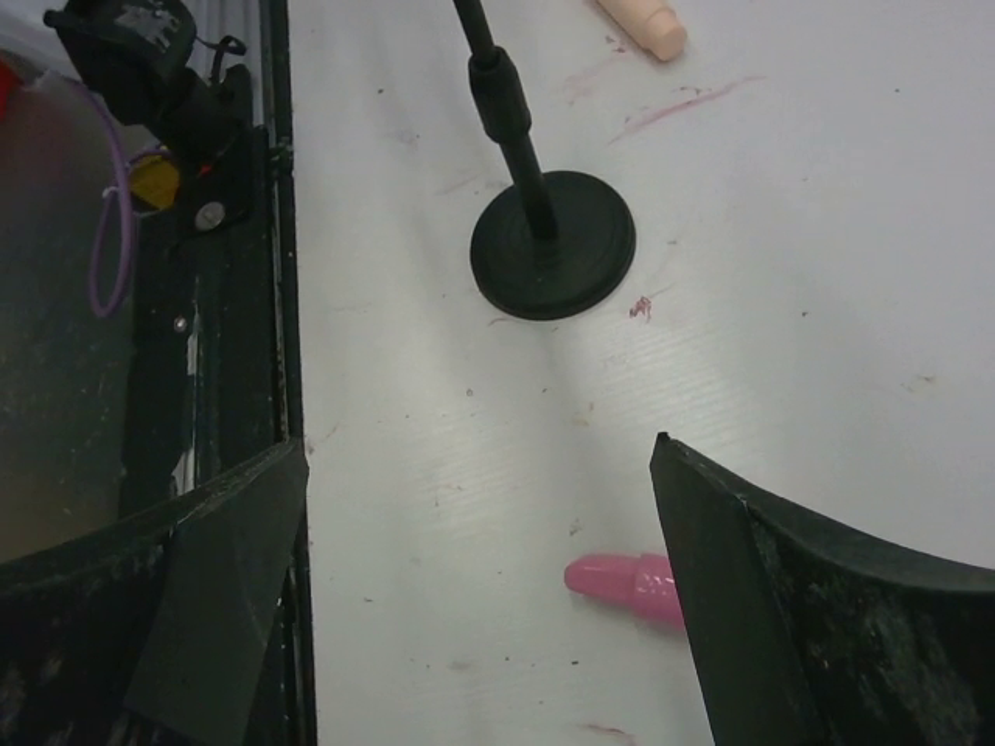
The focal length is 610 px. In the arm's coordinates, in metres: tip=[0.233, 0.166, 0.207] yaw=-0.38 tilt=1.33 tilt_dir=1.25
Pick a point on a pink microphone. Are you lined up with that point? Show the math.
Pink microphone: pixel (638, 583)
Spot straight below the gripper: (581, 564)
Error right in the picture ≈ 0.027 m
Error up in the picture ≈ -0.011 m
Picture right, in the arm's axes = (cos(yaw), sin(yaw)) = (cos(-0.38), sin(-0.38)) = (0.929, -0.371)
Picture up, in the arm's axes = (-sin(yaw), cos(yaw)) = (0.371, 0.929)
Move = error right · picture right + error up · picture up = 0.027 · (0.929, -0.371) + (-0.011) · (0.371, 0.929) = (0.021, -0.020) m
Goal = tip + move = (0.233, 0.166) + (0.021, -0.020) = (0.254, 0.146) m
Length of the move = √(0.021² + (-0.020)²) = 0.029 m
Lined up (within 0.02 m)? 0.029 ≥ 0.02, so no
